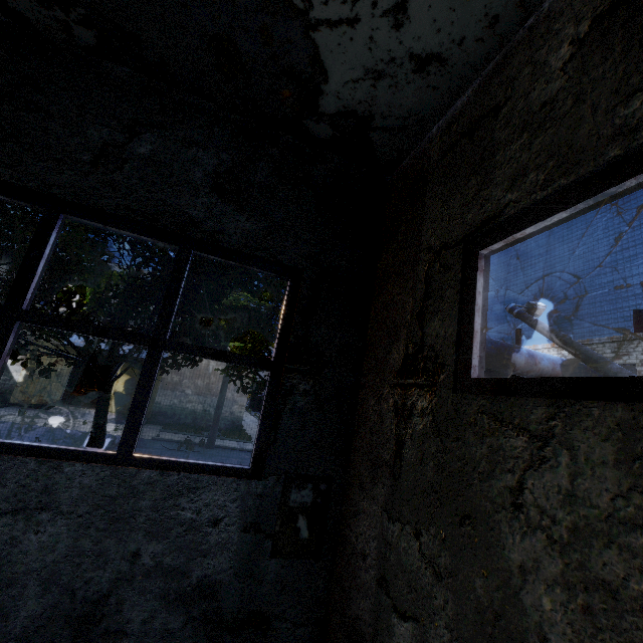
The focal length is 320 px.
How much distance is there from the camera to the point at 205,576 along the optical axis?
317cm

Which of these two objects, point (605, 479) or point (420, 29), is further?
point (420, 29)

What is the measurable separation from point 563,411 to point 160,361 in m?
3.46

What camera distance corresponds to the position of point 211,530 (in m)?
3.26

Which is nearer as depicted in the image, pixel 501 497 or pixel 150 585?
pixel 501 497

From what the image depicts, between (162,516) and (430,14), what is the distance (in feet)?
17.1

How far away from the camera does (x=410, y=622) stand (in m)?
2.36

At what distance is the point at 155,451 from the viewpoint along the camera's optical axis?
15281mm

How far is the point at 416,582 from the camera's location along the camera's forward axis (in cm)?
239

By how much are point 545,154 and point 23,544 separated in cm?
518

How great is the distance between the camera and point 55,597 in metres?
2.79

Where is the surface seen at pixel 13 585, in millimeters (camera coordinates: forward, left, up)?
(2719, 2604, -2230)

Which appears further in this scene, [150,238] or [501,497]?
[150,238]

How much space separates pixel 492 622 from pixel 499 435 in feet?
3.28

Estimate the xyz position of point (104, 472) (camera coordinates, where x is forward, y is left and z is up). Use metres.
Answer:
(3.05, 2.06, -1.44)

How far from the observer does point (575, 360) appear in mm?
24375

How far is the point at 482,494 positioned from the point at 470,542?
31 centimetres

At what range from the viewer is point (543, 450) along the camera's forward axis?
5.77 ft

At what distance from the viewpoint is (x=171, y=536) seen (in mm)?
3139

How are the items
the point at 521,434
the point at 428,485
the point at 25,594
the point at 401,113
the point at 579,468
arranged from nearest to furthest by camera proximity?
the point at 579,468
the point at 521,434
the point at 428,485
the point at 25,594
the point at 401,113

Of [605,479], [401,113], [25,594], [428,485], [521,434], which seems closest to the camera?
[605,479]

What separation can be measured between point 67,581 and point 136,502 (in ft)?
2.47

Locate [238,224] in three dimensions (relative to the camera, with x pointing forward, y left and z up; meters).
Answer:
(3.90, 1.01, 1.18)
